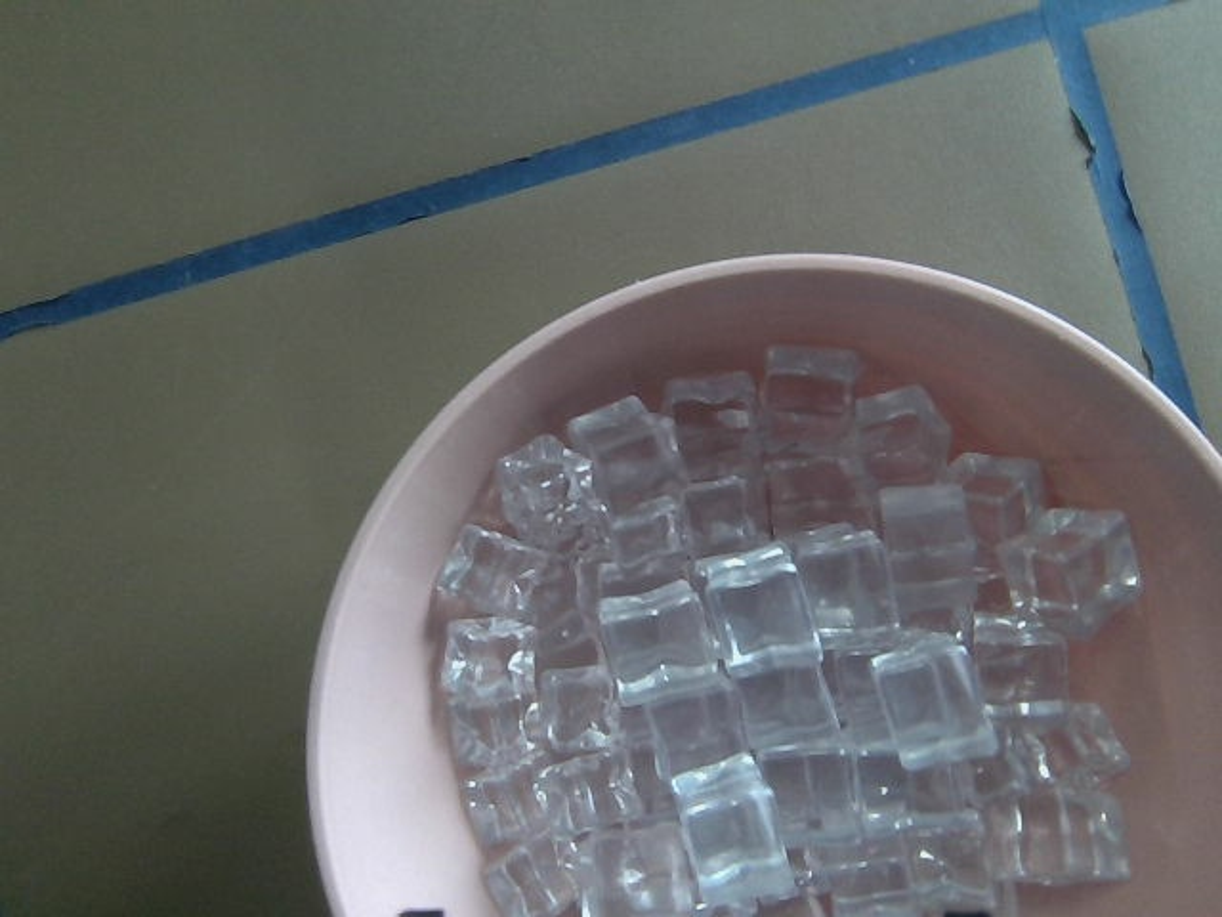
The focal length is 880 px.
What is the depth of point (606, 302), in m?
0.181
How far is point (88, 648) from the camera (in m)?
0.291
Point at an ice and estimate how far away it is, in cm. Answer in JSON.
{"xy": [1072, 572], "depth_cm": 20.9}
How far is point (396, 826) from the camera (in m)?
0.206
